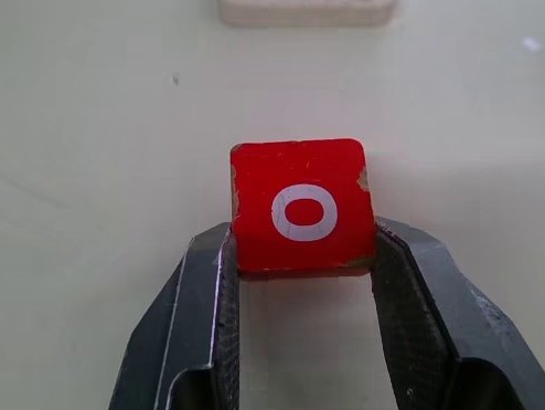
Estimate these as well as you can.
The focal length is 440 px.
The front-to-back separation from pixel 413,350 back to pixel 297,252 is two centimetres.
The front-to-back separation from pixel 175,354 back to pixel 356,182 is four centimetres.
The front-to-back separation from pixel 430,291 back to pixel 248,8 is eight centimetres.
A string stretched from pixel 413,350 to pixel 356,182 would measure four centimetres.
